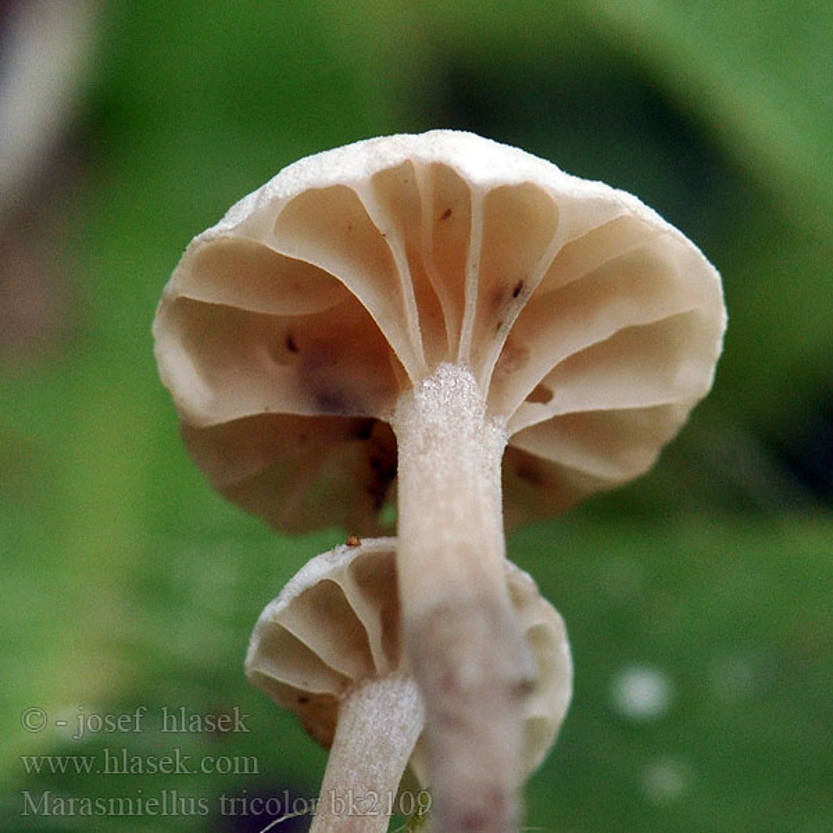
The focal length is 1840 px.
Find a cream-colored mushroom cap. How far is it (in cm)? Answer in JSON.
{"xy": [425, 301], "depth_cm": 3.8}
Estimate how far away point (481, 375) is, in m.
0.038
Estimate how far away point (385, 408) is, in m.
0.039
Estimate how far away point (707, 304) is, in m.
0.039
